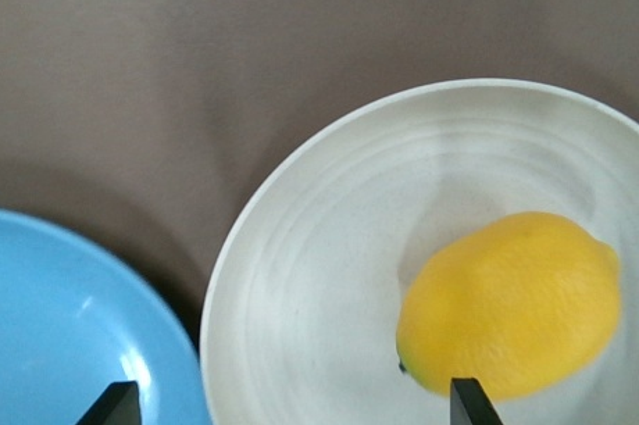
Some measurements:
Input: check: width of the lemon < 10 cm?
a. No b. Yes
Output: b
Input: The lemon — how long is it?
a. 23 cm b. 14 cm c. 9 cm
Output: c
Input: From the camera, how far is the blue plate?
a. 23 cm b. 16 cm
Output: a
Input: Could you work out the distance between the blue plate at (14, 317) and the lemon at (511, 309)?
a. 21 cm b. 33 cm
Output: a
